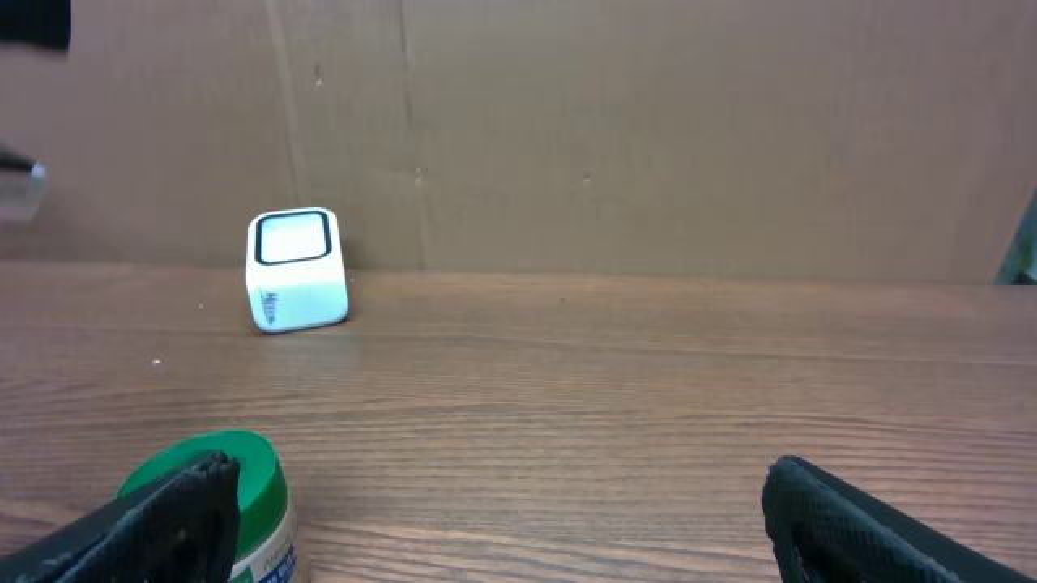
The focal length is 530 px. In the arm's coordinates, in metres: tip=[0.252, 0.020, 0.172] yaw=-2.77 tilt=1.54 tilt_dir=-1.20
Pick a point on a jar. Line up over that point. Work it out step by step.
Jar: at (271, 559)
Going straight down, the gripper lands: below the image
Error right in the image ≈ -0.110 m
Error up in the image ≈ 0.085 m
Image right, in the arm's axes = (cos(yaw), sin(yaw)) = (cos(-2.77), sin(-2.77)) = (-0.932, -0.363)
Image up, in the arm's axes = (-sin(yaw), cos(yaw)) = (0.363, -0.932)
Move = error right * image right + error up * image up = -0.110 * (-0.932, -0.363) + 0.085 * (0.363, -0.932) = (0.133, -0.039) m
New position = tip + move = (0.252, 0.020) + (0.133, -0.039) = (0.385, -0.019) m
Length of the move = sqrt(0.133^2 + (-0.039)^2) = 0.139 m
Lined up before moving (within 0.02 m)? 0.139 >= 0.02, so no
